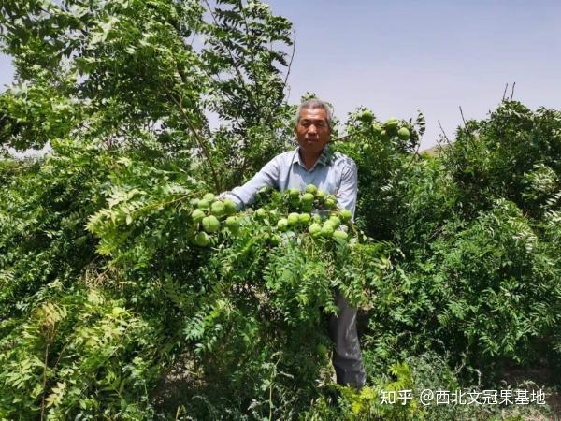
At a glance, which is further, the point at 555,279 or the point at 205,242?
the point at 555,279

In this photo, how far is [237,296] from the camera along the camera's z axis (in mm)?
2451

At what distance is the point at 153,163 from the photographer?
3.35 m

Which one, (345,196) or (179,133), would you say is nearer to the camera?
(345,196)

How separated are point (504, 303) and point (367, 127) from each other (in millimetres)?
1657

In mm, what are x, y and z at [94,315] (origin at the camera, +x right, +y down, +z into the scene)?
(-1079, 611, 2557)

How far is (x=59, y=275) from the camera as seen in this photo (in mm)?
3324

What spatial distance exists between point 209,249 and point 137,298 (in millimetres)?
530

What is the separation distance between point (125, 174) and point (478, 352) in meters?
2.79

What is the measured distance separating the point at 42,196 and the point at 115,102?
3.52ft

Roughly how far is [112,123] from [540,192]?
3.38 metres

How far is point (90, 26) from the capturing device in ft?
8.78

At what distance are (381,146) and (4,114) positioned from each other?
361 centimetres

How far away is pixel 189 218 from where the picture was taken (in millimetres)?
2117

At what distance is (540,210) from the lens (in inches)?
148

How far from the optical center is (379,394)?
103 inches

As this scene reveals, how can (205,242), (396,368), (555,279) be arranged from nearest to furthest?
(205,242)
(396,368)
(555,279)

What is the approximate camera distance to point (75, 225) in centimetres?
335

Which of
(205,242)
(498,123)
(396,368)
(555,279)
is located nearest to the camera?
(205,242)

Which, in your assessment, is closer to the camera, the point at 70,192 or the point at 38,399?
the point at 38,399

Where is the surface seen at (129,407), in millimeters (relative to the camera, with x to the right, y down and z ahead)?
(-784, 1022, 2285)

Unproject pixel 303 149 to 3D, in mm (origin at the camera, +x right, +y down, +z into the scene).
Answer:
(157, -419, 3010)

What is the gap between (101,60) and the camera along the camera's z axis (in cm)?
264
